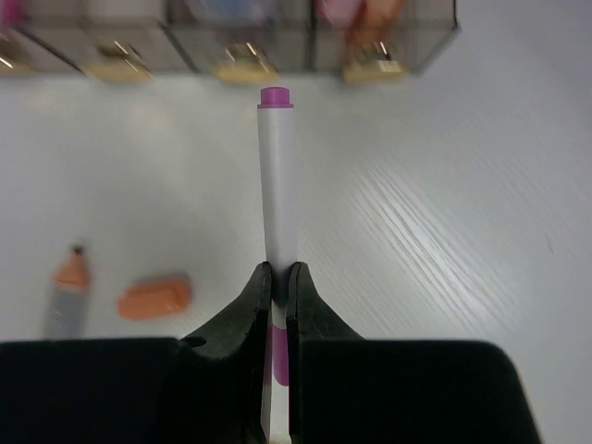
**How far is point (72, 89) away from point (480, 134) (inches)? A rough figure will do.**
11 in

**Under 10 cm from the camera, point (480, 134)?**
No

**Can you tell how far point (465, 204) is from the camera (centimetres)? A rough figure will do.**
26 cm

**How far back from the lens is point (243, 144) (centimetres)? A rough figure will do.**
26 cm

